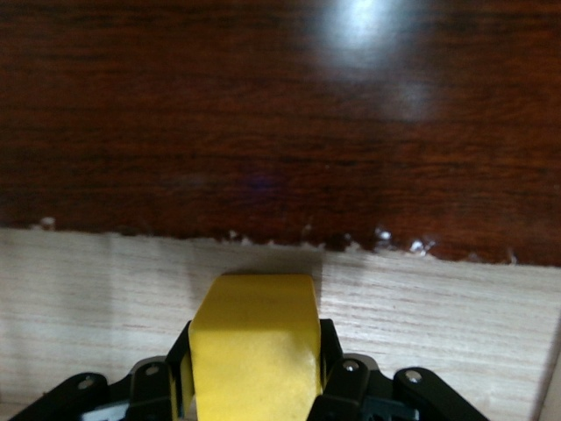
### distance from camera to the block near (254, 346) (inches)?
That's 5.0 inches.

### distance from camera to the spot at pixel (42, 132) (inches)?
That's 5.6 inches.

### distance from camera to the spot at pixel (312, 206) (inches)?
That's 5.6 inches.

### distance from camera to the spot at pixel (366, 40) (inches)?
That's 5.4 inches.

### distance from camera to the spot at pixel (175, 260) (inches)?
That's 6.7 inches.

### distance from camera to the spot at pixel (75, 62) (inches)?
That's 5.5 inches.

